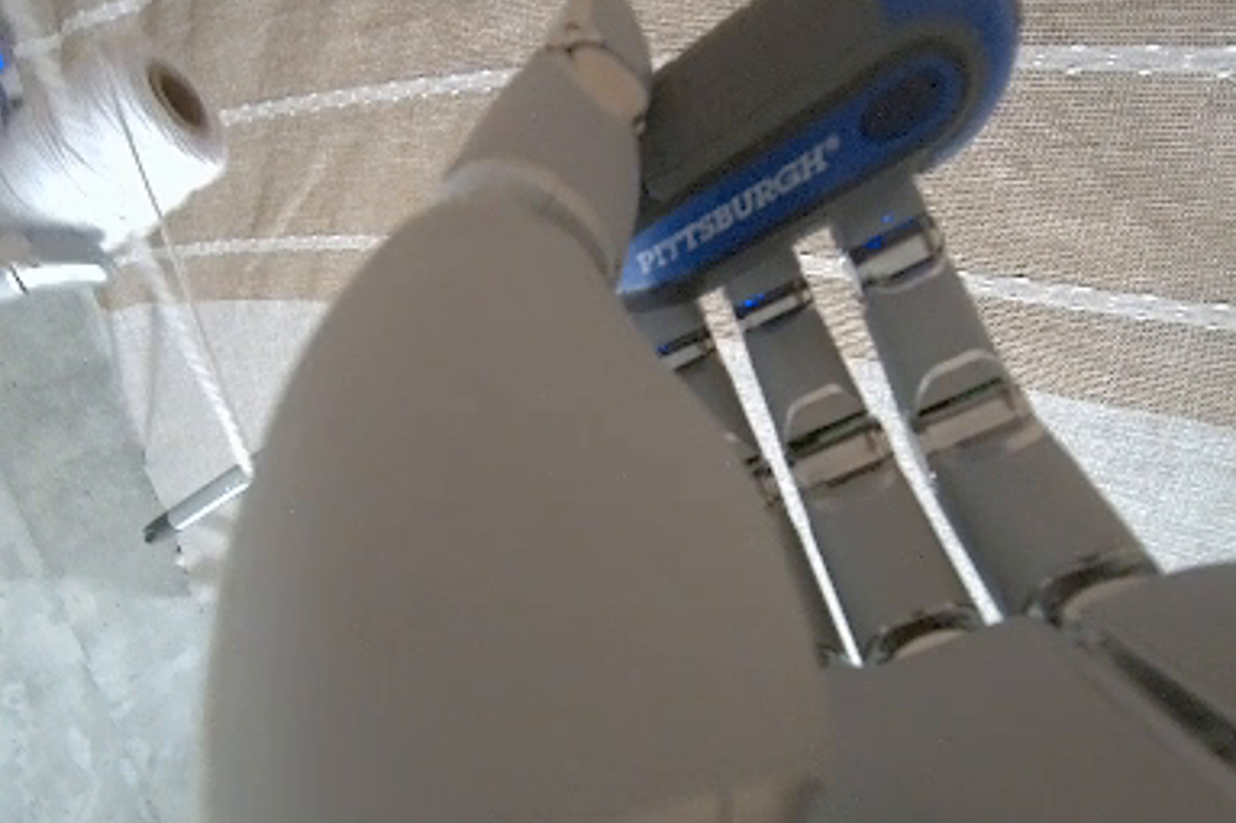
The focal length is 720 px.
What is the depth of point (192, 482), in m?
0.938
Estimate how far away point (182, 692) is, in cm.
111.0
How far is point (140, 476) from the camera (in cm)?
99.2
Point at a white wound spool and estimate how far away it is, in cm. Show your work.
Pixel: (108, 153)
Edge pixels: (22, 225), (188, 82)
Size in the image = √((188 − 22)² + (225 − 82)²) = 219 px
Actual size ≈ 8.0 cm
Distance = focal length × actual size ÷ size in the image = 720 × 8.0 ÷ 219 = 26.3 cm
